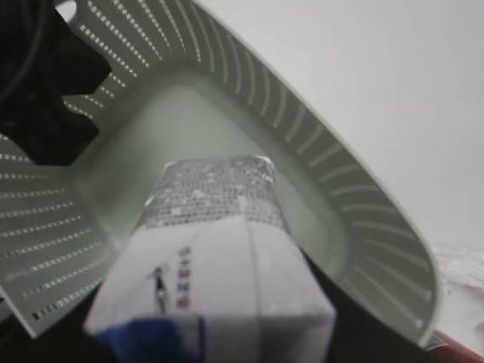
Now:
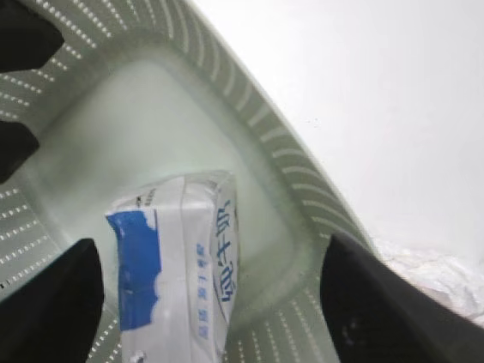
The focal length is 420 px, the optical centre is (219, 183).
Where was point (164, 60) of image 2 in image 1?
[194, 81]
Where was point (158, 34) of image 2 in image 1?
[188, 61]
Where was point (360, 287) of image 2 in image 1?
on the gripper
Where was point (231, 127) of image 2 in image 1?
[258, 133]
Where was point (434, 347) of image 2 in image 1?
on the gripper
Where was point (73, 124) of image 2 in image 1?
[119, 145]
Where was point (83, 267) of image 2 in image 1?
on the gripper
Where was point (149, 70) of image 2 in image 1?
[182, 91]
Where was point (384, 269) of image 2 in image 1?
on the gripper
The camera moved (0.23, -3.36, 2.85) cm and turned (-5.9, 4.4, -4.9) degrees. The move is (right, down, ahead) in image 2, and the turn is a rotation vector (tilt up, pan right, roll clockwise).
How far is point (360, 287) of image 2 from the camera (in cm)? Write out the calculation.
In image 1: it moves with the camera, so can't triangulate
Depth by eye ≈ 9.5 cm
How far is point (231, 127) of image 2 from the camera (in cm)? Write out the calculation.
In image 1: (258, 133)
Lens distortion: small
With the camera's turn undone = (258, 133) rotated by (5.9, -4.4, 4.9) degrees = (232, 91)
Parallax in y = 91 − 127 = -36 px
Pixels from centre = 91 − 183 = -92 px
Depth = (focal length × move down − pixels from centre × move ahead) ÷ parallax = (420 × (-3.36) − (-92) × 2.85) ÷ (-36) = (-1411.2 − (-262.2)) ÷ (-36) = -1149 ÷ (-36) = 31.9 cm
